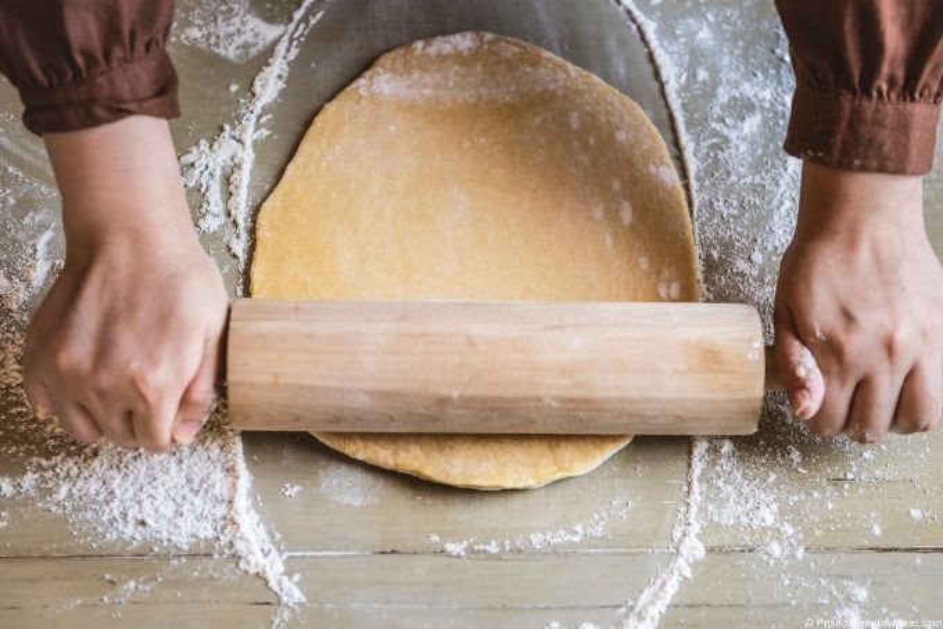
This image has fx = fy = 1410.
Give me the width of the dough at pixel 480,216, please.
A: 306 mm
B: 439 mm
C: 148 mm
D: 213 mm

D

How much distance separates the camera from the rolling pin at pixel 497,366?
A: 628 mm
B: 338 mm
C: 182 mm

A

